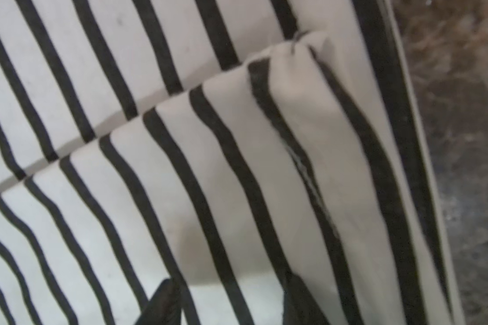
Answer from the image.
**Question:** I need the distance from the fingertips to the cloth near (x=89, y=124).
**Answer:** 7.0 centimetres

